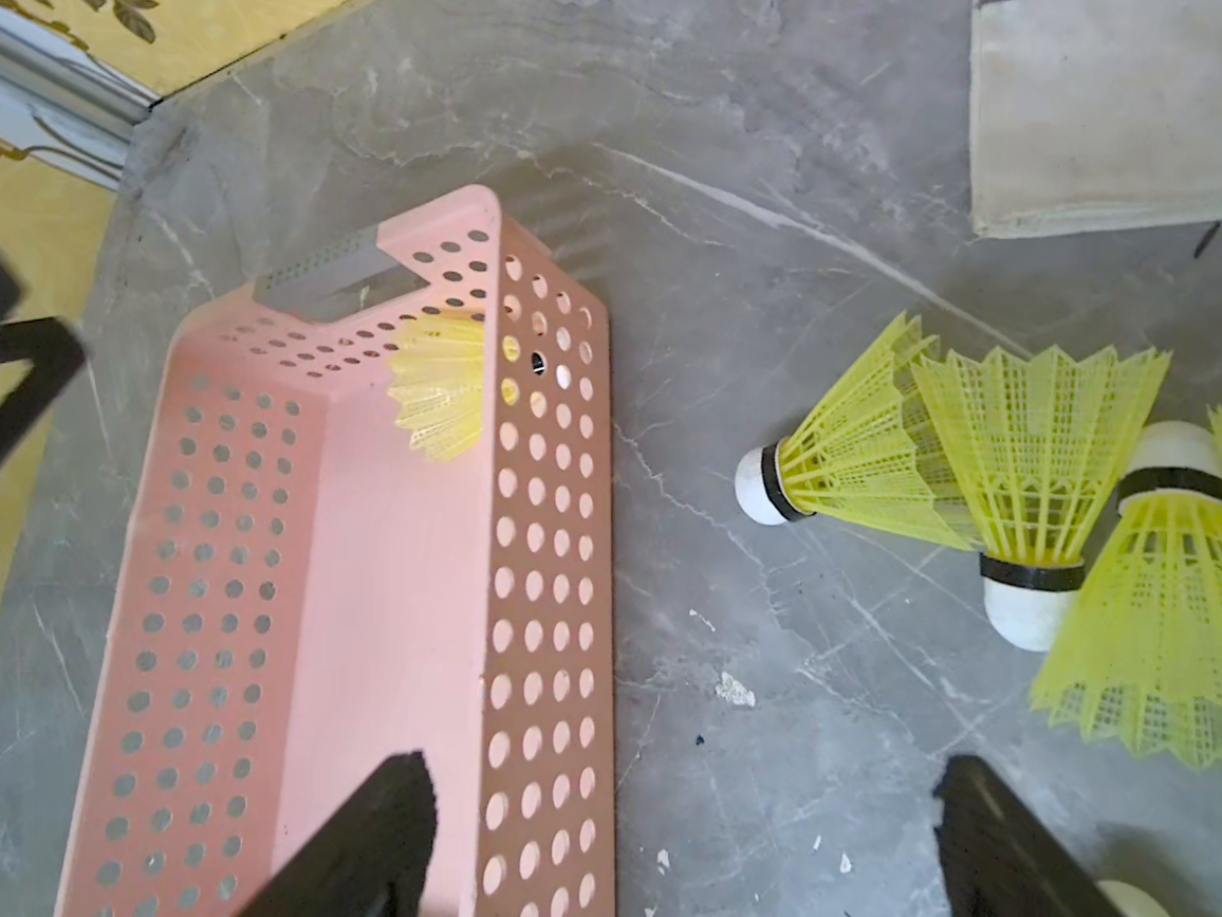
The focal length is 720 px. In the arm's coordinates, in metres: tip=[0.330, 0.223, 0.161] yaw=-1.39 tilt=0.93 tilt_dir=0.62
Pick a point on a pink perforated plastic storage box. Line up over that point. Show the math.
Pink perforated plastic storage box: at (359, 597)
Where the gripper would land: (920, 726)
Gap right in the image ≈ -0.261 m
Gap up in the image ≈ 0.044 m
Image right, in the arm's axes = (cos(yaw), sin(yaw)) = (cos(-1.39), sin(-1.39)) = (0.180, -0.984)
Image up, in the arm's axes = (-sin(yaw), cos(yaw)) = (0.984, 0.180)
Move = gap right × image right + gap up × image up = -0.261 × (0.180, -0.984) + 0.044 × (0.984, 0.180) = (-0.004, 0.265) m
New position = tip + move = (0.330, 0.223) + (-0.004, 0.265) = (0.326, 0.488) m
Length of the move = √((-0.004)² + 0.265²) = 0.265 m
Lined up before moving (within 0.02 m)? 0.265 ≥ 0.02, so no
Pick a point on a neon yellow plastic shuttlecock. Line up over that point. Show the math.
Neon yellow plastic shuttlecock: at (1042, 420)
Where the gripper would land: (920, 726)
Gap right in the image ≈ 0.048 m
Gap up in the image ≈ 0.074 m
Image right, in the arm's axes = (cos(yaw), sin(yaw)) = (cos(-1.39), sin(-1.39)) = (0.180, -0.984)
Image up, in the arm's axes = (-sin(yaw), cos(yaw)) = (0.984, 0.180)
Move = gap right × image right + gap up × image up = 0.048 × (0.180, -0.984) + 0.074 × (0.984, 0.180) = (0.081, -0.034) m
New position = tip + move = (0.330, 0.223) + (0.081, -0.034) = (0.411, 0.189) m
Length of the move = √(0.081² + (-0.034)²) = 0.088 m
Lined up before moving (within 0.02 m)? 0.088 ≥ 0.02, so no
